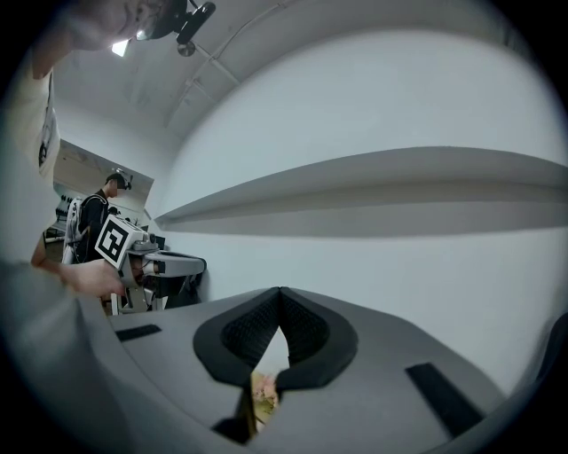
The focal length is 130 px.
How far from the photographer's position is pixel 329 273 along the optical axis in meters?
0.38

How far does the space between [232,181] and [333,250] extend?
43.8 centimetres

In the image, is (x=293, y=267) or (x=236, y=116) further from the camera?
(x=236, y=116)

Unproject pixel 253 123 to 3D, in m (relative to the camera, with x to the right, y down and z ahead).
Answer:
(-0.142, -0.481, 0.541)

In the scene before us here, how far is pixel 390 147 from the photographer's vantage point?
210 millimetres

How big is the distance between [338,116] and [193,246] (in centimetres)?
115.4

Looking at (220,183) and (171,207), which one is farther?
(171,207)

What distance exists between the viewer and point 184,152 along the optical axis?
1.53m

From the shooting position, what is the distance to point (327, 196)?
1.461 feet

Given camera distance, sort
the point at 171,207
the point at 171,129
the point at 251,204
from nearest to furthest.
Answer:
the point at 251,204
the point at 171,207
the point at 171,129

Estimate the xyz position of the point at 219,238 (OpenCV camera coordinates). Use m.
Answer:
(-0.368, 0.083, 0.732)

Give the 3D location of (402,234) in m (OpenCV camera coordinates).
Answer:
(0.327, 0.027, 0.296)

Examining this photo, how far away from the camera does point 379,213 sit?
1.128 ft

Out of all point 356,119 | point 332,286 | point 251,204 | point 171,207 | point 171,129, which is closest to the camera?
point 356,119

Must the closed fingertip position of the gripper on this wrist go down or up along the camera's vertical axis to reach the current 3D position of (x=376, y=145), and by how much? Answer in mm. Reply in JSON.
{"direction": "up", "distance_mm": 221}

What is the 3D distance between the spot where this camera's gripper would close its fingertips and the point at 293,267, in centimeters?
35.8

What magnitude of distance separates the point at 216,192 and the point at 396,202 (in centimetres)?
66.0

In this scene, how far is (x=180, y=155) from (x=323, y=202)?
92.94 inches

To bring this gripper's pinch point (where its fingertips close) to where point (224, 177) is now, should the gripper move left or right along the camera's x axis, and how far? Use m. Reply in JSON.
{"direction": "left", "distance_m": 0.241}

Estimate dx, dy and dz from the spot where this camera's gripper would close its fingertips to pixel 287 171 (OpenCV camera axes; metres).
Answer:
(0.020, -0.198, 0.243)

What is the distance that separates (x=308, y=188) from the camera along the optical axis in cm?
44.3

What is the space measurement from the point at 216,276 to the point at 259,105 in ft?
3.23

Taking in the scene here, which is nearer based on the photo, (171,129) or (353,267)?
(353,267)

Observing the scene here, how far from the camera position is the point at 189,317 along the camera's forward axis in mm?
54

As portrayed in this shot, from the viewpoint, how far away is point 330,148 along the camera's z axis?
0.940ft

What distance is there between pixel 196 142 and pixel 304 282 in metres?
1.68

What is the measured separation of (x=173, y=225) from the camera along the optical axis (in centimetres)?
139.8
